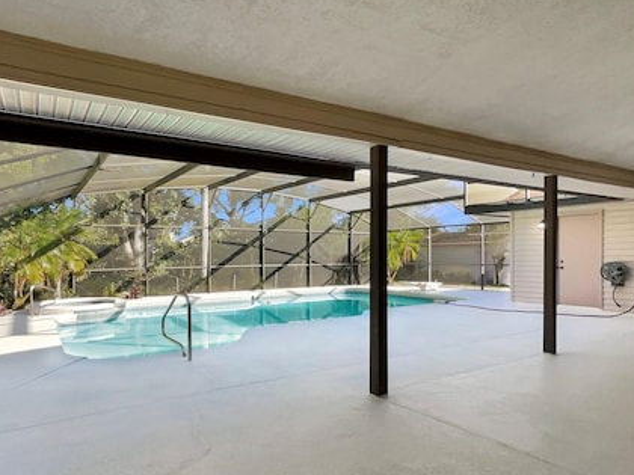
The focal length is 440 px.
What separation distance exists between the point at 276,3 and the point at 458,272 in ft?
56.5

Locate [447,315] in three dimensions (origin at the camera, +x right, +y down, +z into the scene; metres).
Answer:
(2.67, 1.69, 9.57)

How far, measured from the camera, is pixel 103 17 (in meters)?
2.33

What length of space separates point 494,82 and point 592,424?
9.26 feet

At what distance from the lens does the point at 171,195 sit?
13.4 meters

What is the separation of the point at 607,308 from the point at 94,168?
1136 centimetres

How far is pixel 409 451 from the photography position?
9.85 ft

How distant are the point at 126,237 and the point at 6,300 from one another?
11.7 feet

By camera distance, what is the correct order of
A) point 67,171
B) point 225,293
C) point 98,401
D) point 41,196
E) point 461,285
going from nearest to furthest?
point 98,401
point 67,171
point 41,196
point 225,293
point 461,285

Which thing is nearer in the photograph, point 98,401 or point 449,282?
point 98,401

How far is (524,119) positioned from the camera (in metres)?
4.86

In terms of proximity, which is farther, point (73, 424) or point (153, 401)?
point (153, 401)

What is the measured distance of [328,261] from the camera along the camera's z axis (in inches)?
656

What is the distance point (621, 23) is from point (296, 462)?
3613mm

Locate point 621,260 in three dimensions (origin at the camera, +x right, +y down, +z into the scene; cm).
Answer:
(662, 56, 1065)

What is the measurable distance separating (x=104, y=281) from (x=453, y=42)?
11.0 m

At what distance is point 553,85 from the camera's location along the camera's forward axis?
163 inches

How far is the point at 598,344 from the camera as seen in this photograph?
273 inches

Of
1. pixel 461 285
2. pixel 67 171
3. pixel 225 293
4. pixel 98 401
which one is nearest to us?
pixel 98 401

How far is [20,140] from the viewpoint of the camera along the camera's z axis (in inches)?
142

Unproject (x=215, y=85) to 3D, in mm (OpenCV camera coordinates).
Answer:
(-745, -1076, 3165)

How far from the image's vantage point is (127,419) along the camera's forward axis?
3342mm

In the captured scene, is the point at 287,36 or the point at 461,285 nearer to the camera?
the point at 287,36
